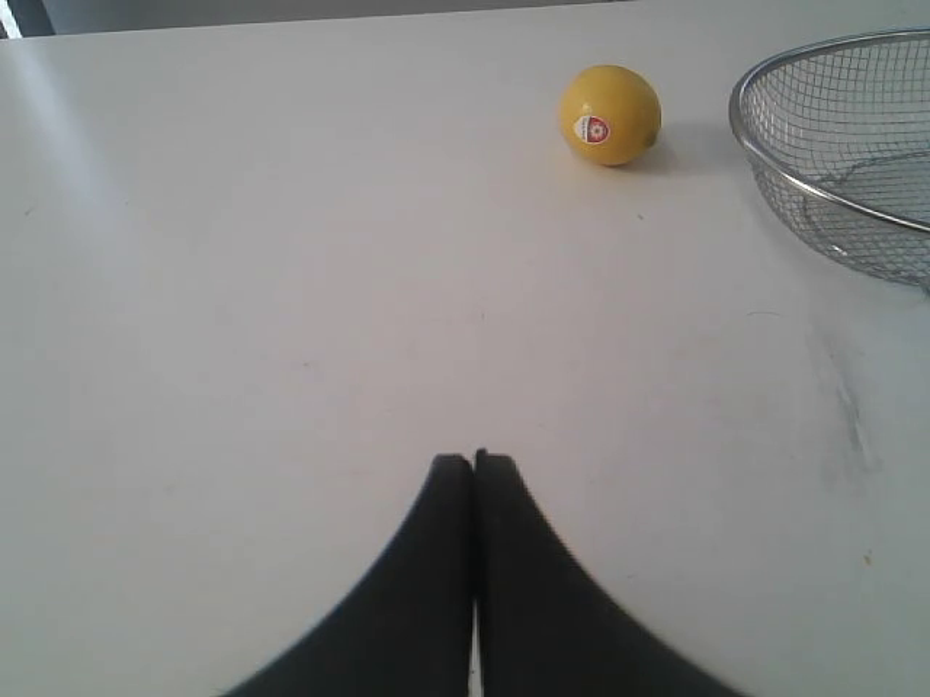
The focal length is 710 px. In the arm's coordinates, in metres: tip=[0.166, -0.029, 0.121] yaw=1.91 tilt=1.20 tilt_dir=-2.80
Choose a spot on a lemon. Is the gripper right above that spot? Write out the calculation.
Lemon: pixel (612, 113)
Where the gripper would land: below the image
Error right in the image ≈ 0.085 m
Error up in the image ≈ 0.318 m
Image right, in the arm's axes = (cos(yaw), sin(yaw)) = (cos(1.91), sin(1.91)) = (-0.333, 0.943)
Image up, in the arm's axes = (-sin(yaw), cos(yaw)) = (-0.943, -0.333)
Move = error right × image right + error up × image up = 0.085 × (-0.333, 0.943) + 0.318 × (-0.943, -0.333) = (-0.328, -0.026) m
Target = tip + move = (0.166, -0.029) + (-0.328, -0.026) = (-0.162, -0.055) m
Distance to move = √((-0.328)² + (-0.026)²) = 0.329 m
Lined up (within 0.02 m)? 0.329 ≥ 0.02, so no
